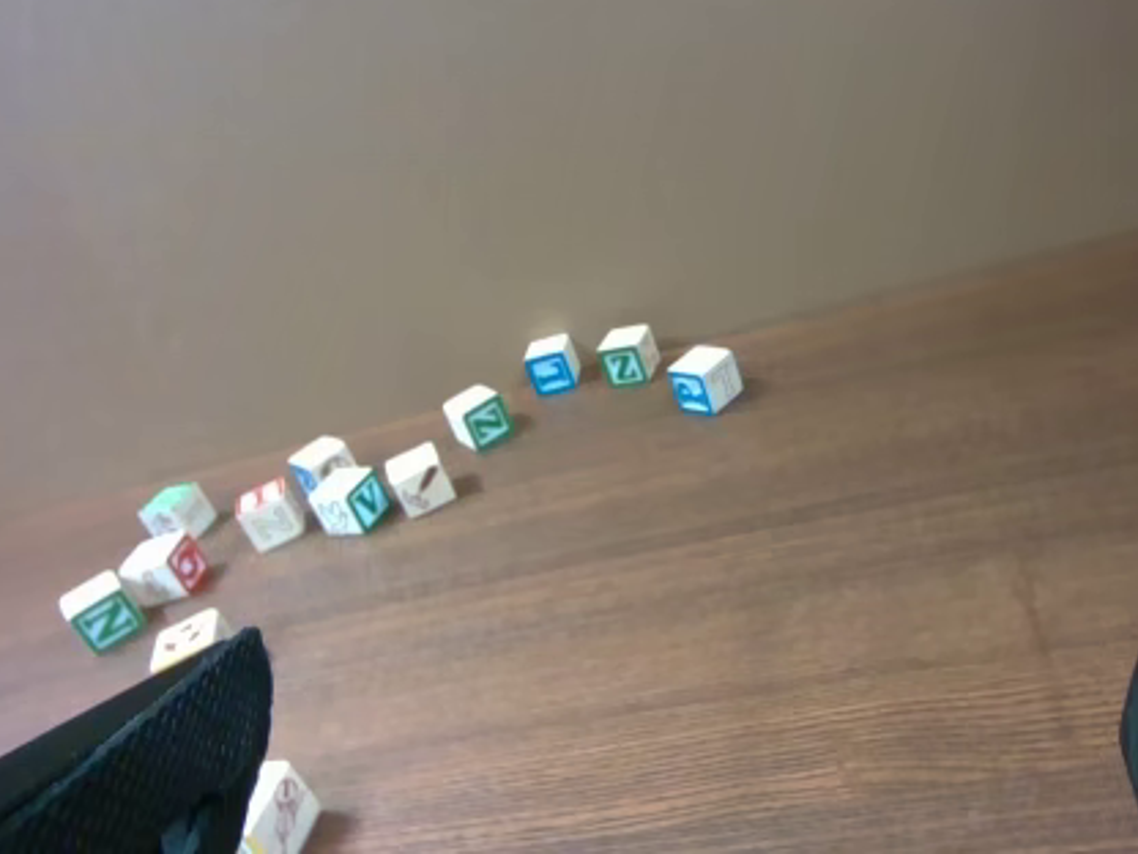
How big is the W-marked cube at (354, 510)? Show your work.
True size ≈ 4.1 cm
Endpoints: (335, 471), (366, 533)
Apparent size = √((366 − 335)² + (533 − 471)²) = 69 px
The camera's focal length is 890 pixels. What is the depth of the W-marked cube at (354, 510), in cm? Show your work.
Depth = focal length × true size / apparent size = 890 × 4.1 / 69 = 52.9 cm
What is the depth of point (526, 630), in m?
0.405
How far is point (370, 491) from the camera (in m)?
0.530
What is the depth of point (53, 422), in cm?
69.8
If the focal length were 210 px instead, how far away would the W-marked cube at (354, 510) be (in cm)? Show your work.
Depth = focal length × true size / apparent size = 210 × 4.1 / 69 = 12.5 cm
